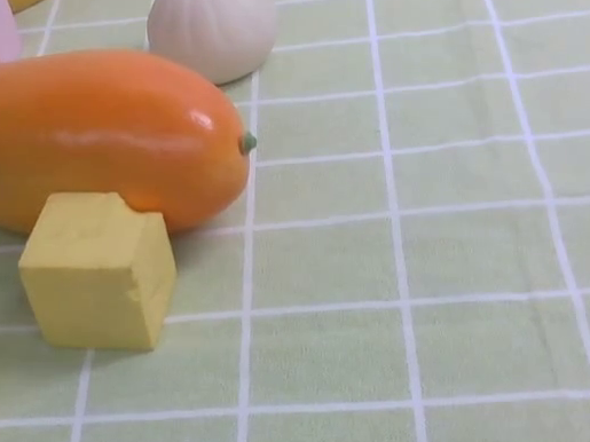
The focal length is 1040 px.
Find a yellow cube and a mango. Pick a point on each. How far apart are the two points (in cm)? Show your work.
Yellow cube: at (95, 267), depth ≈ 29.3 cm
Mango: at (91, 135), depth ≈ 31.2 cm
Gap in the image plane ≈ 4.1 cm
Depth gap = 31.2 - 29.3 = 1.9 cm
Total distance = sqrt(gap in the image plane^2 + depth gap^2) = sqrt(4.1^2 + 1.9^2) = 4.5 cm
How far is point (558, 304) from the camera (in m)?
0.295
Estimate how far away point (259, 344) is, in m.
0.308
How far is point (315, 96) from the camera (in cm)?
39.6
